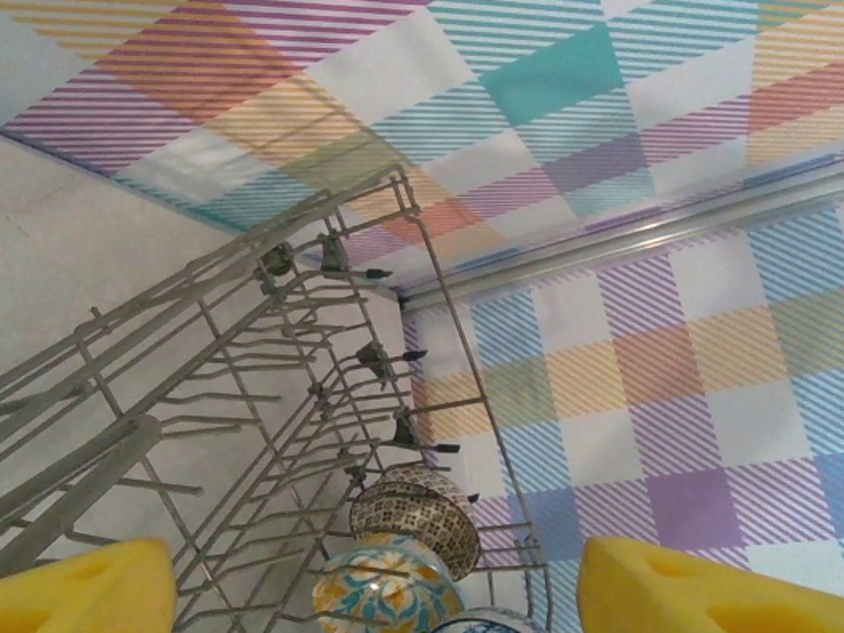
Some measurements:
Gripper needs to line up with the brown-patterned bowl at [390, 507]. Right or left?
right

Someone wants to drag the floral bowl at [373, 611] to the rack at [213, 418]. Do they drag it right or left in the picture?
left

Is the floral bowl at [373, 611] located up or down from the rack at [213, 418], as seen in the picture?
down

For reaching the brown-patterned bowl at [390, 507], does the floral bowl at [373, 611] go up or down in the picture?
up

